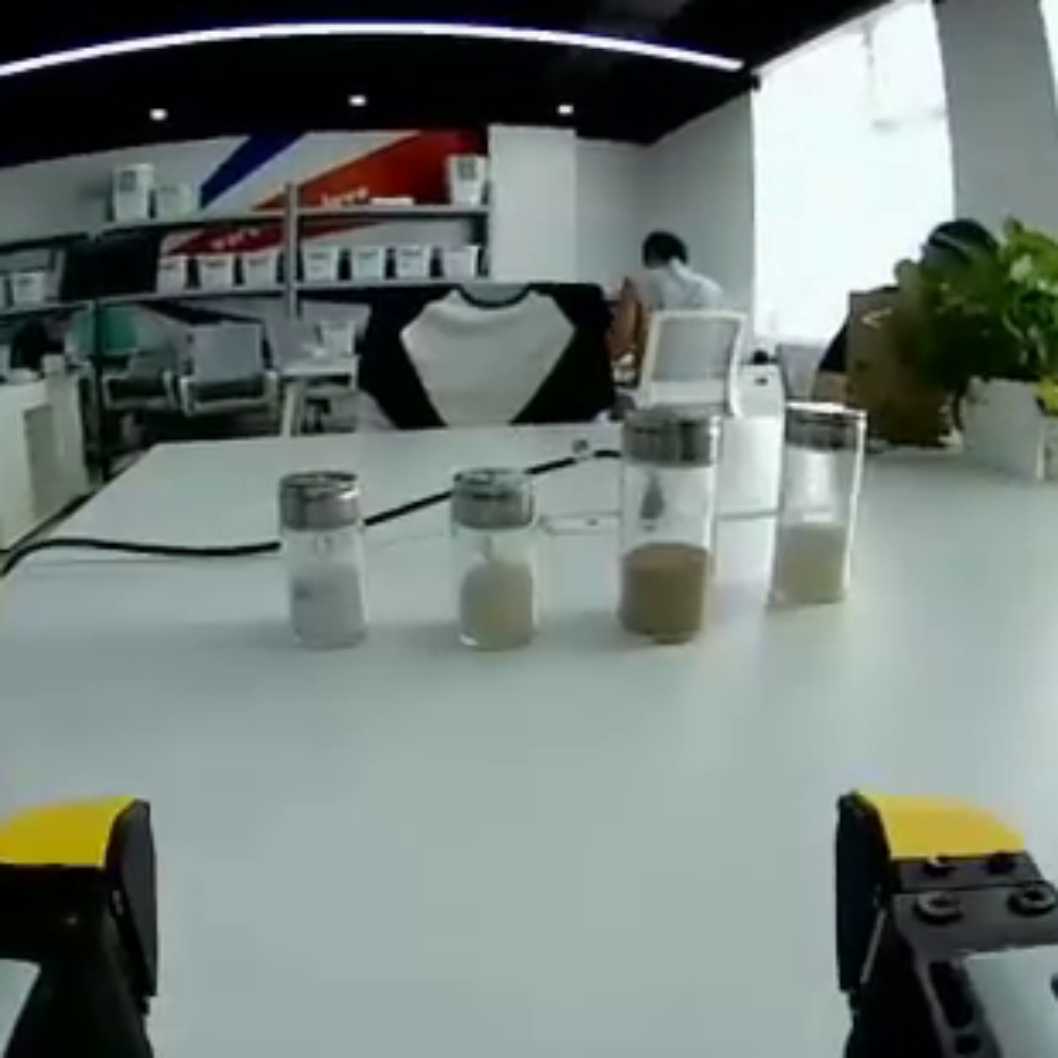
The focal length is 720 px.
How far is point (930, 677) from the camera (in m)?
0.319
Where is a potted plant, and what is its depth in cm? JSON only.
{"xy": [1011, 332], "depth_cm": 76.4}
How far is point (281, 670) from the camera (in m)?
0.347
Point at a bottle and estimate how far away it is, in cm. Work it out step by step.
Location: (670, 445)
Opposite edges: (666, 640), (671, 411)
Size in pixels = √((671 - 666)² + (640 - 411)²) = 229 px
True size ≈ 12.3 cm
Depth = focal length · true size / size in pixels = 720 · 12.3 / 229 = 38.7 cm
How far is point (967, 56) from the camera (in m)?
2.141
